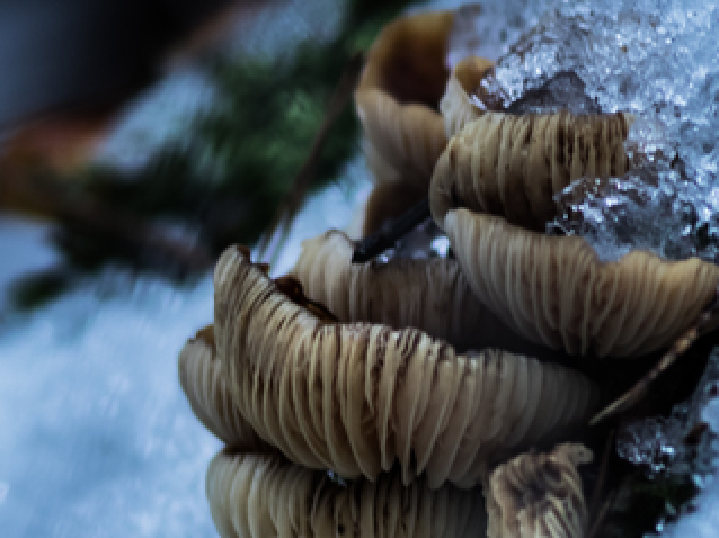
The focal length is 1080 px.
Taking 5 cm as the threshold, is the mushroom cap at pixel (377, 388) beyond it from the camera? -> yep
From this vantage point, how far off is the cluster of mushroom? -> 8.0 cm.
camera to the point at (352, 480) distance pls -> I'd estimate 8.9 cm.
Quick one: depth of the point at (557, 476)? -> It's about 7.9 cm away.
